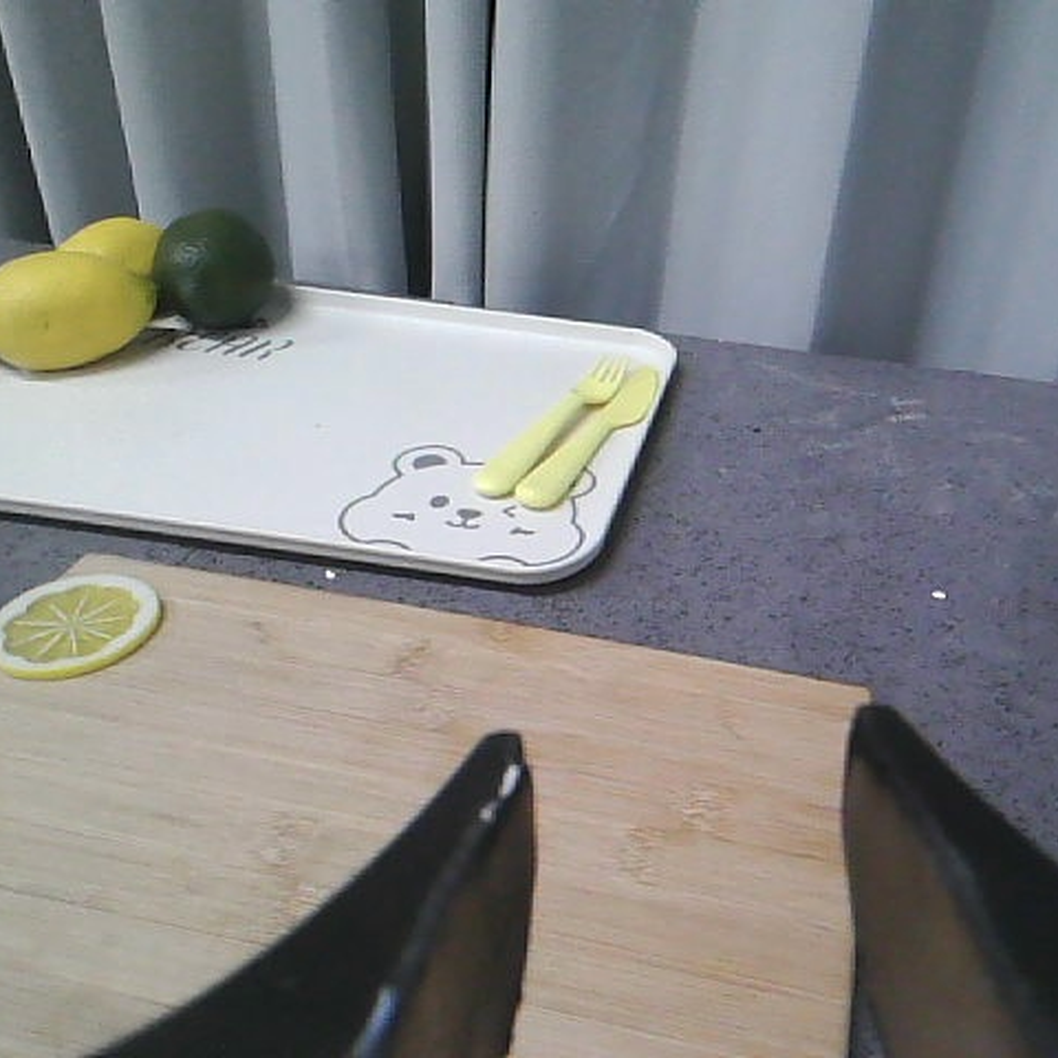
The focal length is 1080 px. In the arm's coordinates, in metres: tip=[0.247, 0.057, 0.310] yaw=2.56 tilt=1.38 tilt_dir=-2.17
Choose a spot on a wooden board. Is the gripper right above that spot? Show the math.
Wooden board: at (181, 799)
Going straight down, the gripper lands: below the picture
Error right in the picture ≈ -0.157 m
Error up in the picture ≈ 0.166 m
Picture right, in the arm's axes = (cos(yaw), sin(yaw)) = (cos(2.56), sin(2.56)) = (-0.836, 0.549)
Picture up, in the arm's axes = (-sin(yaw), cos(yaw)) = (-0.549, -0.836)
Move = error right × picture right + error up × picture up = -0.157 × (-0.836, 0.549) + 0.166 × (-0.549, -0.836) = (0.040, -0.225) m
Target = tip + move = (0.247, 0.057) + (0.040, -0.225) = (0.287, -0.168) m
Length of the move = √(0.040² + (-0.225)²) = 0.229 m
Lined up (within 0.02 m)? 0.229 ≥ 0.02, so no
